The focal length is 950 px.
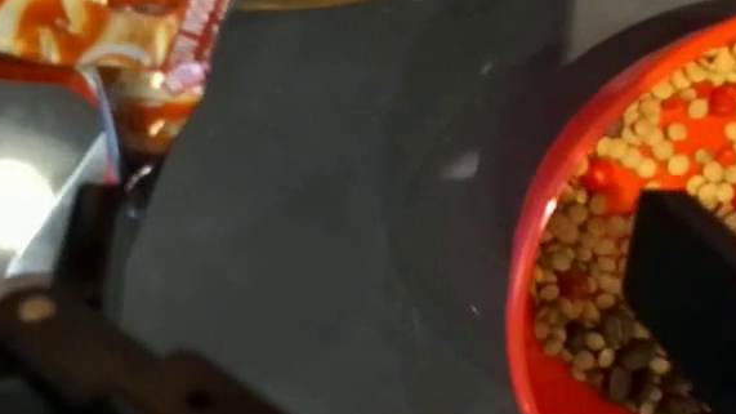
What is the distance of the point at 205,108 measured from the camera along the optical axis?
0.798ft

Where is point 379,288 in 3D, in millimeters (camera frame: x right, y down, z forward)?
(2, 22, 268)

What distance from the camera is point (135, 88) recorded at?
0.146m

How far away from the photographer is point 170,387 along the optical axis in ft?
0.306

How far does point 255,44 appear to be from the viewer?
23.9 cm

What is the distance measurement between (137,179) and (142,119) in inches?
0.43

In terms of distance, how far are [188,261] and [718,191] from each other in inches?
5.51

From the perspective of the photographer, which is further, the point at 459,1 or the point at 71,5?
the point at 459,1

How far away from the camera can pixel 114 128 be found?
14.8cm

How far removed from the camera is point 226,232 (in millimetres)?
256

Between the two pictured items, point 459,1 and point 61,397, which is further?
point 459,1

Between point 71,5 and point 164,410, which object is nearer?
point 164,410

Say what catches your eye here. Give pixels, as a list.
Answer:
- silvery handle [52,228]

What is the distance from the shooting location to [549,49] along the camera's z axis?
252mm

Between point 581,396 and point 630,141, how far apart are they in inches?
2.77

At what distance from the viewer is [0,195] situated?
0.796ft

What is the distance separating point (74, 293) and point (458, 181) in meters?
0.156

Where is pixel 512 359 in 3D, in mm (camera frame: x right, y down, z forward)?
(32, 34, 228)
